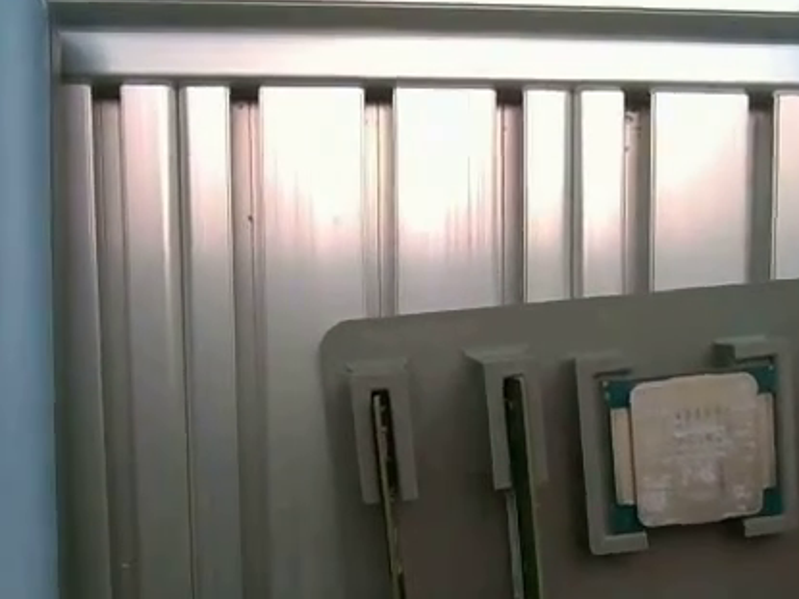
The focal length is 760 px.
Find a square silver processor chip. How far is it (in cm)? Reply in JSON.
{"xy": [703, 428], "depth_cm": 21.9}
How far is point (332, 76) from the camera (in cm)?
22.6
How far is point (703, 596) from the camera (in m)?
0.236
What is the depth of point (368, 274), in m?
0.231
